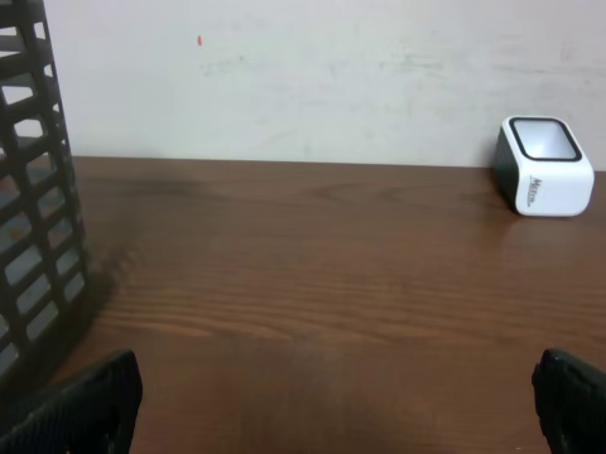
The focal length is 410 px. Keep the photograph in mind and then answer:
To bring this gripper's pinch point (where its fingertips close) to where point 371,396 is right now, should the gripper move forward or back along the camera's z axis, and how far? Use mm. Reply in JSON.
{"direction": "forward", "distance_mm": 182}

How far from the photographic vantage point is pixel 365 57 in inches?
21.14

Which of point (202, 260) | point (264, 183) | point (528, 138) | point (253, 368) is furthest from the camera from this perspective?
point (264, 183)

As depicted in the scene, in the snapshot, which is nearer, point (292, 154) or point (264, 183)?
point (264, 183)

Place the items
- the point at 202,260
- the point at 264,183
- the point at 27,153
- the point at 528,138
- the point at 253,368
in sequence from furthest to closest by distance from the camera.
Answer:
the point at 264,183 > the point at 528,138 > the point at 202,260 > the point at 253,368 > the point at 27,153

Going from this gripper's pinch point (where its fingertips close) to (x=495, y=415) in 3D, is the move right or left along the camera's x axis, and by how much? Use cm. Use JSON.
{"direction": "right", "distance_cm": 12.0}

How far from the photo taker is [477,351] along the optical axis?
1.000ft

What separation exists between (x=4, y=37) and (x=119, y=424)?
22.1cm

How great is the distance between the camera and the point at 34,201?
9.95 inches

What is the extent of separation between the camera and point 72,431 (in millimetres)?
76

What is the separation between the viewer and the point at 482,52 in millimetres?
518

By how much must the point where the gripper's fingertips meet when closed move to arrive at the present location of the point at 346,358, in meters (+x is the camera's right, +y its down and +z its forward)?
(0.027, 0.065, 0.210)

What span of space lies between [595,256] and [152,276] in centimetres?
44.5

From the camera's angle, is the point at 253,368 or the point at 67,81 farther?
the point at 67,81

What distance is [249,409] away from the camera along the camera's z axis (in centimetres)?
27.4

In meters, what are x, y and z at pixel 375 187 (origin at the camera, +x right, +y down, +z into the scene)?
(0.099, -0.053, 0.546)

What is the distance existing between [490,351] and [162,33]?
0.541 m

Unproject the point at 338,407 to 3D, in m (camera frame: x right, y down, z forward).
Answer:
(0.024, 0.121, 0.271)

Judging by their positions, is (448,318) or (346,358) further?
(448,318)

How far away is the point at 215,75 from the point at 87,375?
0.550m

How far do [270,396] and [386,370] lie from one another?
85 mm

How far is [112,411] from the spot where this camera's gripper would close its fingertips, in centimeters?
4.6

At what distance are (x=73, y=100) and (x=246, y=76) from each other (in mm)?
258

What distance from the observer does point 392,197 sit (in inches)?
20.48

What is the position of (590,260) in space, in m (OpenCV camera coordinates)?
(0.294, 0.034, 0.395)

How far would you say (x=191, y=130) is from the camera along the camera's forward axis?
2.019 feet

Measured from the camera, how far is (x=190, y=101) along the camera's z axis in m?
0.594
